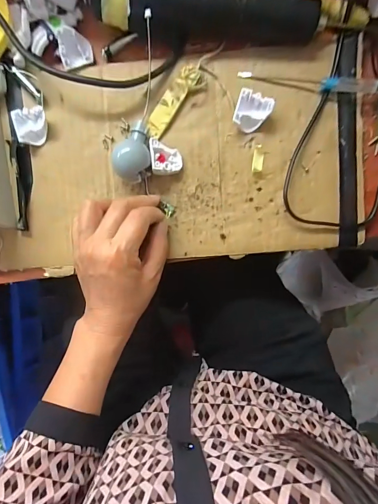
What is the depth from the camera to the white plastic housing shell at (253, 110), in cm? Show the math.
Opposite edges: (260, 92), (243, 133)
Real size across the view ≈ 4.0 cm
Size in pixels = √((260 - 243)² + (133 - 92)²) = 44 px
Focal length ≈ 320 px
Distance from the camera = focal length · real size / size in pixels = 320 · 4.0 / 44 = 29.1 cm
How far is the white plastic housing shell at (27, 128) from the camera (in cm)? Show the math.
Opposite edges: (36, 104), (36, 147)
Real size across the view ≈ 4.1 cm
Size in pixels = 147 - 104 = 43 px
Distance from the camera = focal length · real size / size in pixels = 320 · 4.1 / 43 = 30.5 cm
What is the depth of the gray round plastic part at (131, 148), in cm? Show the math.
Opposite edges: (137, 121), (137, 181)
Real size across the view ≈ 5.8 cm
Size in pixels = 181 - 121 = 60 px
Distance from the camera = focal length · real size / size in pixels = 320 · 5.8 / 60 = 30.9 cm
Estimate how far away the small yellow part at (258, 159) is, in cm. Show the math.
Opposite edges: (259, 144), (256, 173)
Real size across the view ≈ 2.8 cm
Size in pixels = √((259 - 256)² + (173 - 144)²) = 29 px
Distance from the camera = focal length · real size / size in pixels = 320 · 2.8 / 29 = 30.9 cm
